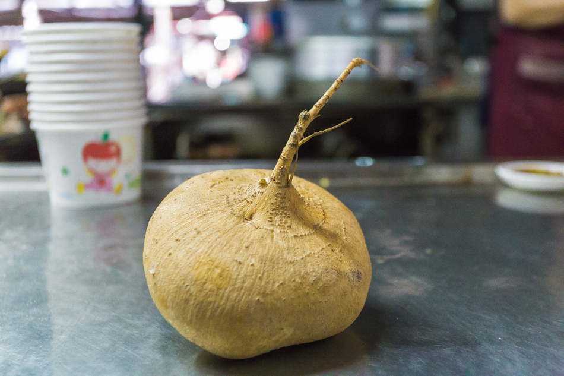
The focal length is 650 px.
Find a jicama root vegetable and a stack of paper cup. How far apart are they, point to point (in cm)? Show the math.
Jicama root vegetable: at (257, 255), depth ~ 33.2 cm
Stack of paper cup: at (88, 110), depth ~ 52.8 cm
Difference across the image ~ 17.5 cm
Depth difference = 52.8 - 33.2 = 19.6 cm
Total distance = sqrt(difference across the image**2 + depth difference**2) = sqrt(17.5**2 + 19.6**2) = 26.3 cm
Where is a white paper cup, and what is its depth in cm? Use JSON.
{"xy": [85, 97], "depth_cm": 52.7}
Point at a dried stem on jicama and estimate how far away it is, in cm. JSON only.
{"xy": [303, 125], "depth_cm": 33.9}
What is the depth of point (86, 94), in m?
0.528
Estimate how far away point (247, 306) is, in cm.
32.4
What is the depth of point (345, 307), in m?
0.341
